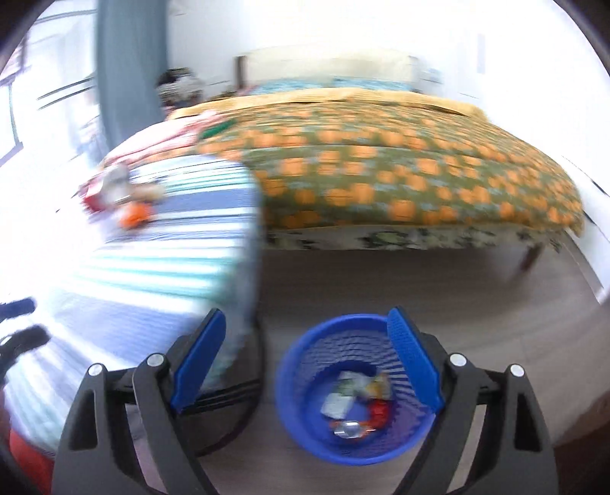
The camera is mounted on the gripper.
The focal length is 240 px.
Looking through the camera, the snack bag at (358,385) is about 44.2 centimetres away.
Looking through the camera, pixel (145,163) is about 51.3 centimetres away.
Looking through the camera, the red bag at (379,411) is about 39.0 centimetres away.
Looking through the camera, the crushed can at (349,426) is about 38.2 centimetres away.
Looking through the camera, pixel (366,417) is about 39.4 centimetres away.
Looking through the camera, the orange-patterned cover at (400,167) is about 44.2 centimetres away.
